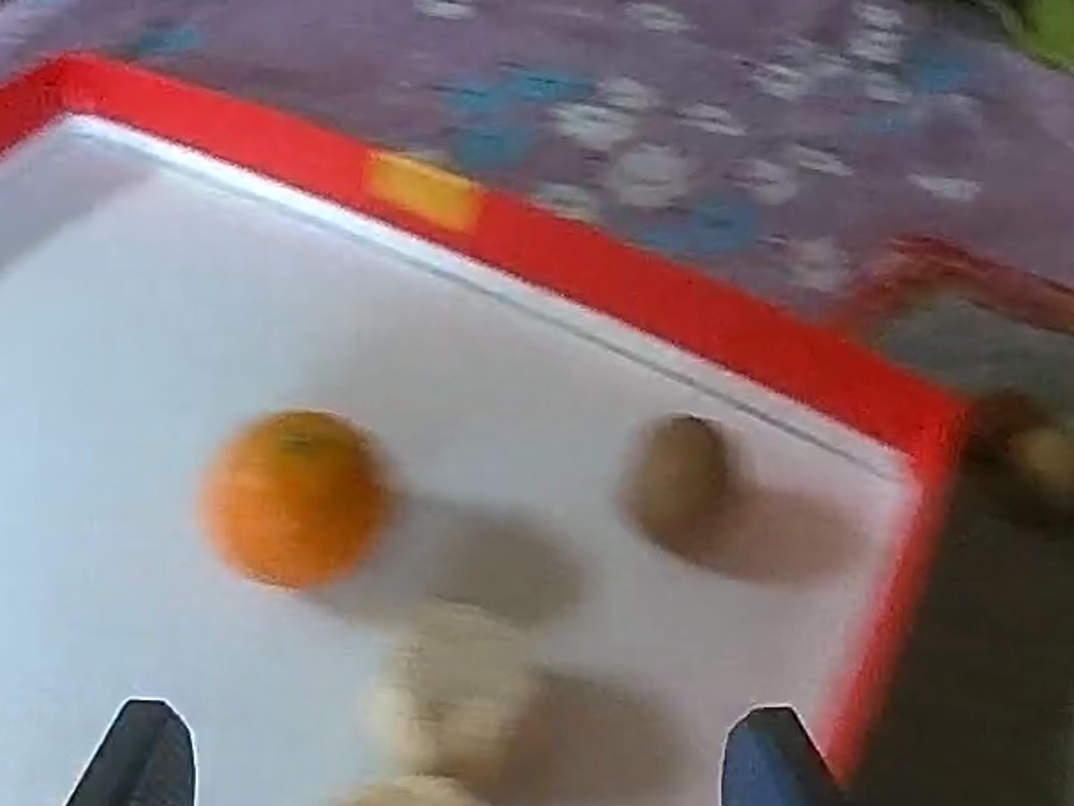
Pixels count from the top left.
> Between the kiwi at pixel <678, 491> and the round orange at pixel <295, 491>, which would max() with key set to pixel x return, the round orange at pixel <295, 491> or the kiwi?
The kiwi
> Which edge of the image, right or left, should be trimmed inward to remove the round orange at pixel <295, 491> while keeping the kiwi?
Left
